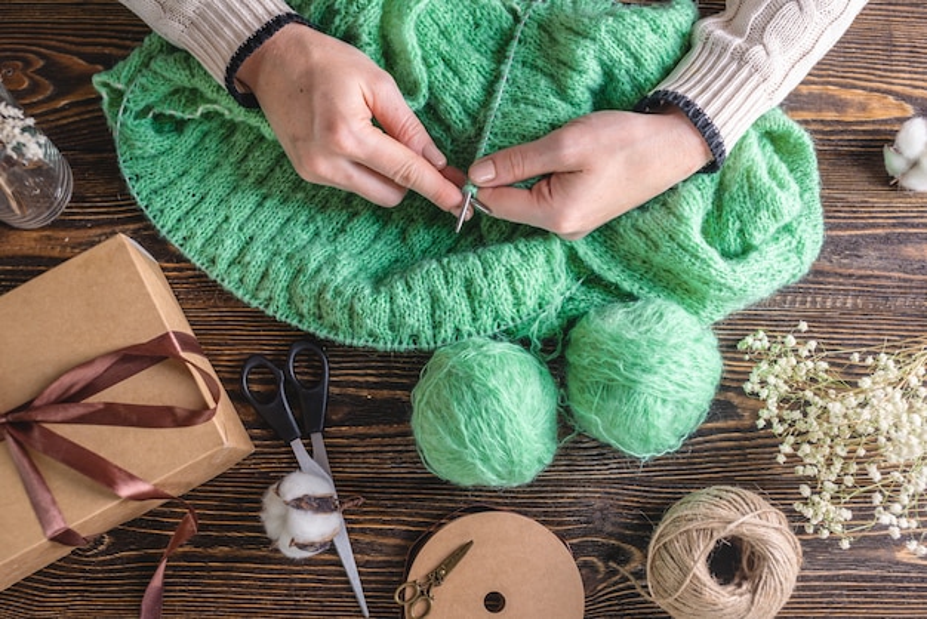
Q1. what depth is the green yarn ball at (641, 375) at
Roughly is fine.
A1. 72 cm

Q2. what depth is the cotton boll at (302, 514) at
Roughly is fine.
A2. 75 cm

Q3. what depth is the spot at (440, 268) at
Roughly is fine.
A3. 77 cm

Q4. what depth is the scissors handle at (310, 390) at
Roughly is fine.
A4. 79 cm

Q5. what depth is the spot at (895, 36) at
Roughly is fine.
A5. 83 cm

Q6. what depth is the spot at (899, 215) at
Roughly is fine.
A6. 82 cm

